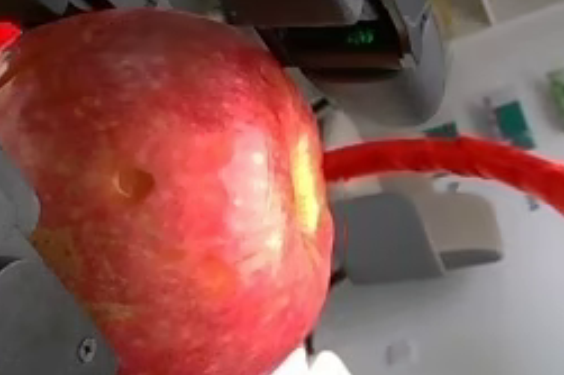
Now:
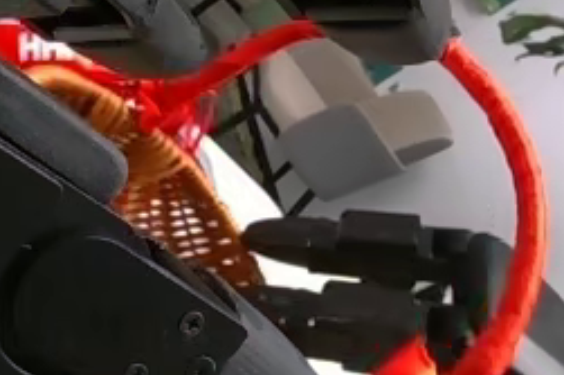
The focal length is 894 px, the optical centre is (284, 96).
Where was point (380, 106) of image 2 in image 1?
[436, 203]
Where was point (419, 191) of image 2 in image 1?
[454, 301]
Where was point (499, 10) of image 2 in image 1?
out of view
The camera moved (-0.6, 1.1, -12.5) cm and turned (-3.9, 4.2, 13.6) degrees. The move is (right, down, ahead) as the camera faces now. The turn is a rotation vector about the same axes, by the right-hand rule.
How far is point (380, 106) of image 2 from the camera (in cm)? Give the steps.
Same point in image 1: (436, 203)
Lens distortion: small
With the camera's turn undone = (436, 203) rotated by (3.9, -4.2, -13.6) degrees = (383, 111)
Parallax in y = 111 − 106 = 5 px, too small to triangulate
Depth by eye ≈ 321.3 cm
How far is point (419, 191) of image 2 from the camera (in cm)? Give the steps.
Same point in image 1: (454, 301)
Lens distortion: small
With the camera's turn undone = (454, 301) rotated by (3.9, -4.2, -13.6) degrees = (421, 199)
Parallax in y = 199 − 191 = 8 px, too small to triangulate
Depth by eye ≈ 336.0 cm
